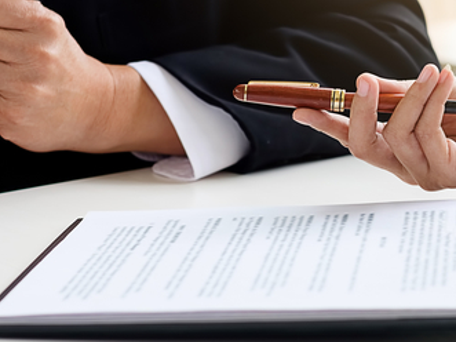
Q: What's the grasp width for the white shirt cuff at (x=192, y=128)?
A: approx. 5.7 centimeters
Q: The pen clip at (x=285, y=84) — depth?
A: approx. 73.3 centimeters
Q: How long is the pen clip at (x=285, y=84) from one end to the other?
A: approx. 3.9 centimeters
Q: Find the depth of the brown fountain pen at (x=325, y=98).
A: approx. 72.6 centimeters
